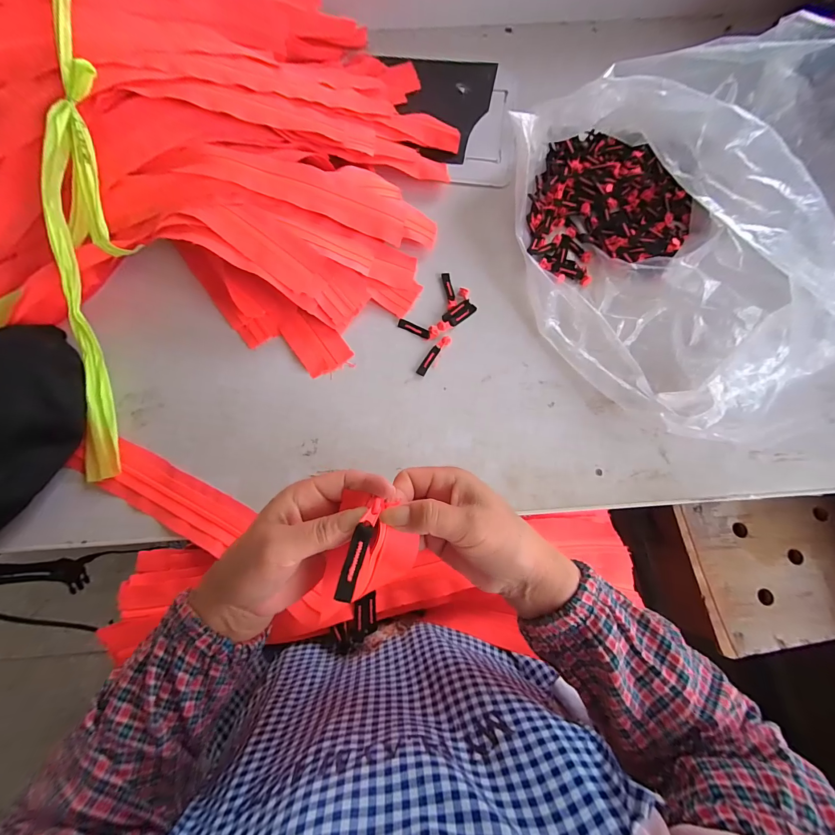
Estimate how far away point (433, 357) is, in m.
0.471
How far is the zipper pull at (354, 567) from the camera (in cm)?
22.9
